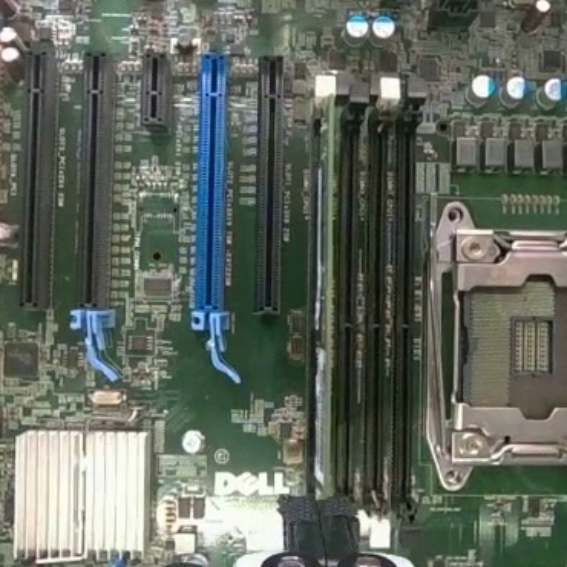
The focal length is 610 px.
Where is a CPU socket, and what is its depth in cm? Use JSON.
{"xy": [538, 380], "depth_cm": 21.5}
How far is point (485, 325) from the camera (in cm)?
21.5
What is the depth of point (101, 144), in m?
0.208
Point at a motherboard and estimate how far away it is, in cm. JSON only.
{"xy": [382, 219], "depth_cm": 21.6}
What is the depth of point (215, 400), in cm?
21.4
